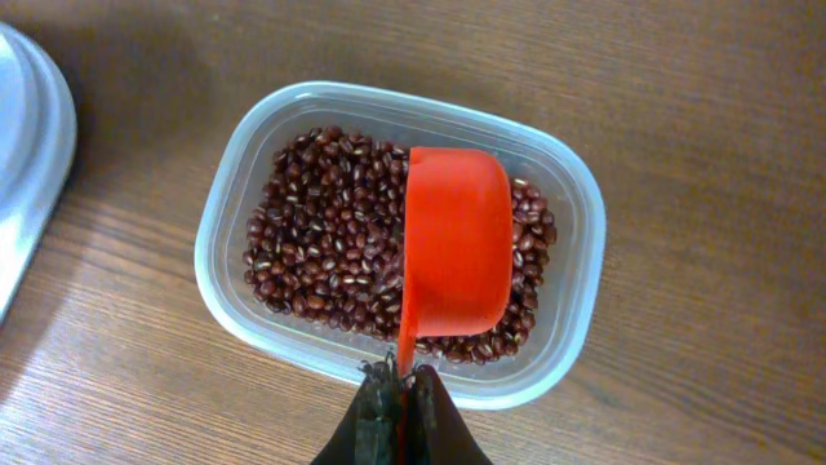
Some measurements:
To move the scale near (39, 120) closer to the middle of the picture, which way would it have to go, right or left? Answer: Right
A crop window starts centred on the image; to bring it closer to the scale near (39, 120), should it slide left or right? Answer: Left
